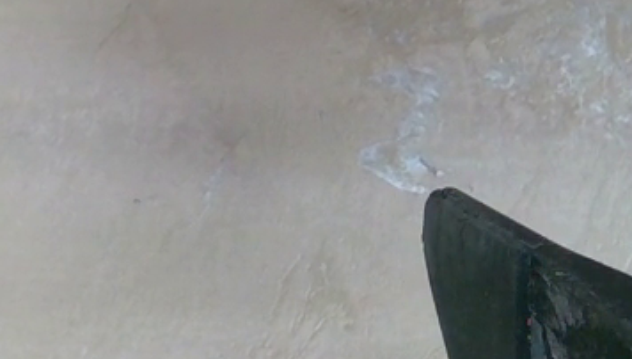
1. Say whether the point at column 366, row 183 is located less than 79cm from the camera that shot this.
Yep
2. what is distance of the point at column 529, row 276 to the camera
10.8cm
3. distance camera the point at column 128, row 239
34.5cm
